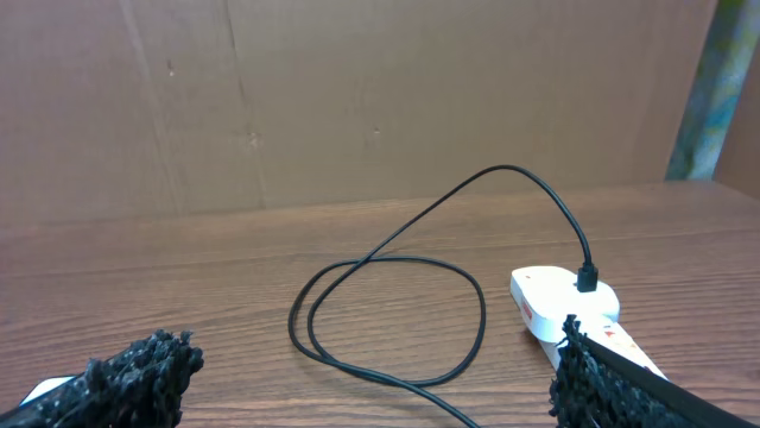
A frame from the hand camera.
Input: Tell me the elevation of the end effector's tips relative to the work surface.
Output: 0.185 m
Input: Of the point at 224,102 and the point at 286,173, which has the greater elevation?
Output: the point at 224,102
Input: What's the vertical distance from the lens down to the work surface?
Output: 0.257 m
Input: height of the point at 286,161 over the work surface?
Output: 0.076 m
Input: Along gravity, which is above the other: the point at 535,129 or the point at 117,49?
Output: the point at 117,49
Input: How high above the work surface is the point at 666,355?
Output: 0.000 m
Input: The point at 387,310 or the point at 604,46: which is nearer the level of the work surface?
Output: the point at 387,310
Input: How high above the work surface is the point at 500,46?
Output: 0.224 m
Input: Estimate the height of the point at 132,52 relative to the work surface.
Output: 0.254 m
